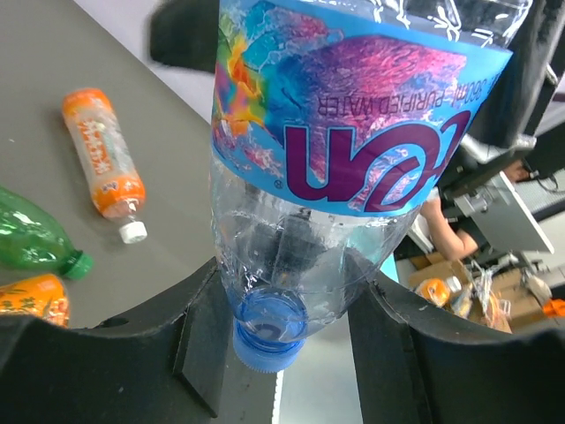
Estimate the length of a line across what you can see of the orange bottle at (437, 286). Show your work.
True size ≈ 5.7 cm
Endpoints: (430, 279), (448, 298)
Size in the image = √((448 − 430)² + (298 − 279)²) = 26 px
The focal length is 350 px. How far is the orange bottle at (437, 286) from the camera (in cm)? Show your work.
Distance = focal length × true size ÷ size in the image = 350 × 5.7 ÷ 26 = 76.7 cm
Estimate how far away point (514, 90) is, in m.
0.075
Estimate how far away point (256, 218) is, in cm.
8.3
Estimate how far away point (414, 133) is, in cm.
6.7
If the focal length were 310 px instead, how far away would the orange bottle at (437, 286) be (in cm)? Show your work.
Distance = focal length × true size ÷ size in the image = 310 × 5.7 ÷ 26 = 68.0 cm
